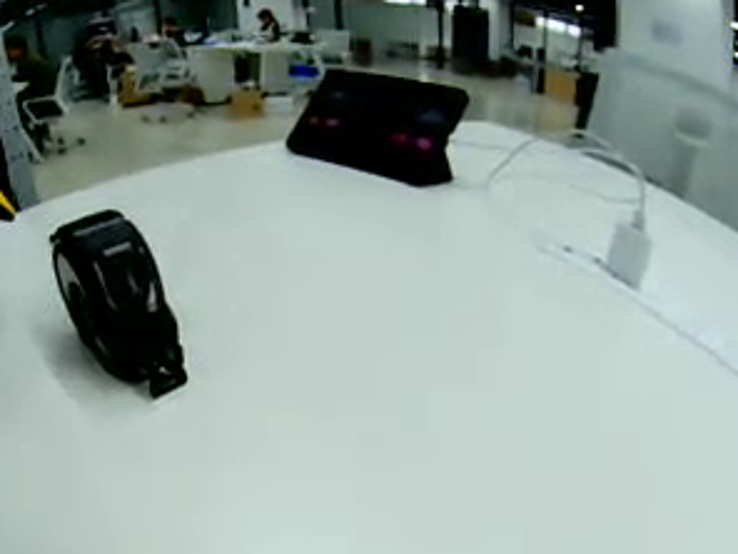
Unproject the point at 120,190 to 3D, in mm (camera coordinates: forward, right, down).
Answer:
(586, -287, -116)

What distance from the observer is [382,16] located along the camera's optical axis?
5425 mm

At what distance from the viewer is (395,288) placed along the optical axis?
14.92 inches

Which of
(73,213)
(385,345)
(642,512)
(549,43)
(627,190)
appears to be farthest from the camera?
(549,43)

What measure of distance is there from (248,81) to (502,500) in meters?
4.746

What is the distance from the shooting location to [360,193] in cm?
57.1

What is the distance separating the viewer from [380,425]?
24.9 cm

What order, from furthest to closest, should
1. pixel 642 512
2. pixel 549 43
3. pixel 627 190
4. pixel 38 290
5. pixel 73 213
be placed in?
pixel 549 43 → pixel 627 190 → pixel 73 213 → pixel 38 290 → pixel 642 512

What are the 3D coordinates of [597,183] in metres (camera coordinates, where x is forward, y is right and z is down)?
(0.729, 0.341, -0.155)

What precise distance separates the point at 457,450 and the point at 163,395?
157 mm

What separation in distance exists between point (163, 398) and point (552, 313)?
0.266 metres

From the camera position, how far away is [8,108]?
35.69 inches

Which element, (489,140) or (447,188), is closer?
(447,188)

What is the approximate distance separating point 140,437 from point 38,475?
2.15 inches

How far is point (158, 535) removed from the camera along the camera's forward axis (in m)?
0.178

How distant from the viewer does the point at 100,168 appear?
2913mm

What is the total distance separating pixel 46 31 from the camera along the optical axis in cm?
437.5

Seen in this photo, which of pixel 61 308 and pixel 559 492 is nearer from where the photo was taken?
pixel 559 492

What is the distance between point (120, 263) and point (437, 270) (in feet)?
0.767

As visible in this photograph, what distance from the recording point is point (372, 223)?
493mm

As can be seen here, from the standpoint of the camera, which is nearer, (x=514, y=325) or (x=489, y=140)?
(x=514, y=325)

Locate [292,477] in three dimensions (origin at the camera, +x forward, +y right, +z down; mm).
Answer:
(215, -31, 86)

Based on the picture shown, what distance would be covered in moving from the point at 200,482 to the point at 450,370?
15.1 cm
